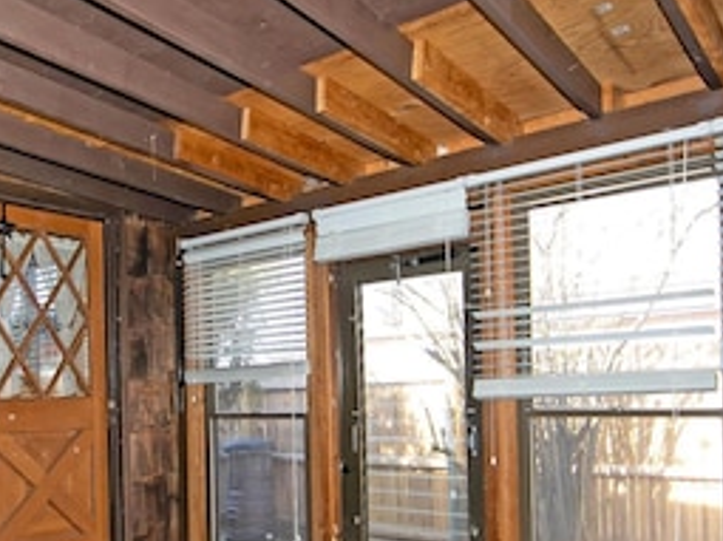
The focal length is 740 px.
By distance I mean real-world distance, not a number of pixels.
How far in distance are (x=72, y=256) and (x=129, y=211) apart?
1.42ft

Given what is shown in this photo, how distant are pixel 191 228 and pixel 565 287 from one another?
226 cm

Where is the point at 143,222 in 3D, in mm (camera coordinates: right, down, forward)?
(-1358, -282, 4476)

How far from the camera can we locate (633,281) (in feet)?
10.7

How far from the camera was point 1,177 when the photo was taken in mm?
3663

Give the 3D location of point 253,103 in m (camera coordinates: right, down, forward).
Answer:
(-0.49, -0.68, 3.27)

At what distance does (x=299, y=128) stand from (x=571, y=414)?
5.92ft

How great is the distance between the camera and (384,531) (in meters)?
3.78

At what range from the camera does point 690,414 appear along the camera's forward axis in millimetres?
3110

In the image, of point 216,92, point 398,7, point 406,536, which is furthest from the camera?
point 406,536

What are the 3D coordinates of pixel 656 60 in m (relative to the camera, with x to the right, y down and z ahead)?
(1.07, -0.75, 3.21)

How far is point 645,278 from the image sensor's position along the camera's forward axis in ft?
10.6

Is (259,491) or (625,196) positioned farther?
(259,491)

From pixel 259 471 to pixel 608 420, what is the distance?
2.00 meters

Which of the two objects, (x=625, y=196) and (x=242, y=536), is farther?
(x=242, y=536)

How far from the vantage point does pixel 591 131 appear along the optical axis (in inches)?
130

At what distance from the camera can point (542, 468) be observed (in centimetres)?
341

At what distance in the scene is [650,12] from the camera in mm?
2822

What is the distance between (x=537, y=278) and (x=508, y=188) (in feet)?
1.39

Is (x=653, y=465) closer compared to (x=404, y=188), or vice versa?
(x=653, y=465)

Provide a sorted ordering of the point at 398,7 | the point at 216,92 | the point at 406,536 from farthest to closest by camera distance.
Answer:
the point at 406,536 > the point at 216,92 > the point at 398,7

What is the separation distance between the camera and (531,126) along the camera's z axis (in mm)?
3710

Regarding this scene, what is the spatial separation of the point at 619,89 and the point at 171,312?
2671mm
